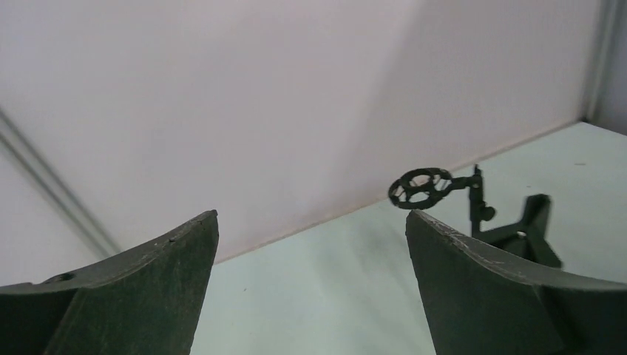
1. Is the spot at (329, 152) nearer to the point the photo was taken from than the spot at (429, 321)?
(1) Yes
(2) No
(2)
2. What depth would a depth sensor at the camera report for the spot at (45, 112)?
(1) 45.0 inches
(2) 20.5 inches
(2)
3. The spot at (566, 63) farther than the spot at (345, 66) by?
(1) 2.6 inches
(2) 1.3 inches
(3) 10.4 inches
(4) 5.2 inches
(4)
